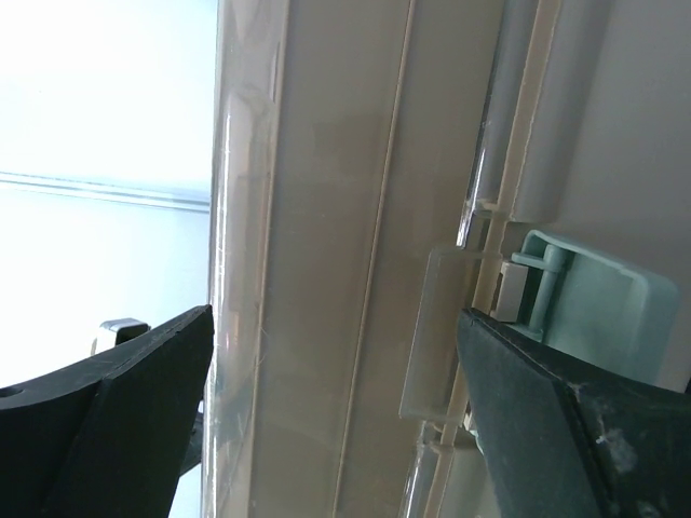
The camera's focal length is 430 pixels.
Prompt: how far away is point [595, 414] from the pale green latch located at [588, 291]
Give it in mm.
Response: 55

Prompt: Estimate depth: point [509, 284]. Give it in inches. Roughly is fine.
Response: 5

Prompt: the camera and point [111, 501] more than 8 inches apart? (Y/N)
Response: N

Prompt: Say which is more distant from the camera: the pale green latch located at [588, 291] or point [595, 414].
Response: pale green latch located at [588, 291]

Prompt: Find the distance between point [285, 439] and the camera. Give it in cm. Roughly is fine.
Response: 19

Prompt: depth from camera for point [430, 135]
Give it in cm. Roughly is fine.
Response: 15

